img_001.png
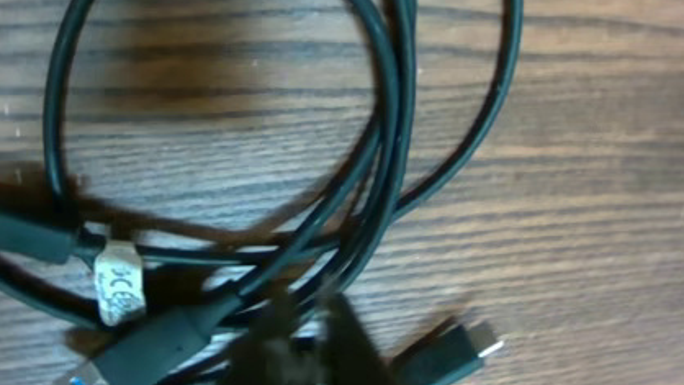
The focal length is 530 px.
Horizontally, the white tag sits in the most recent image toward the left.
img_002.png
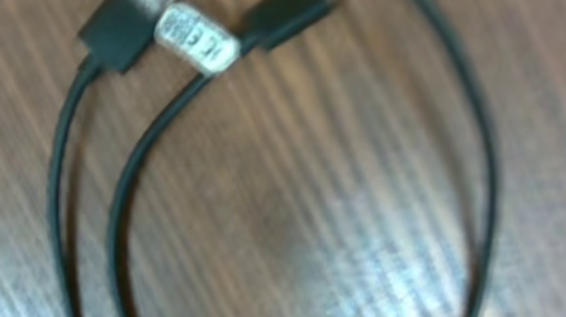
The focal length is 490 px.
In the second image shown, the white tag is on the left.
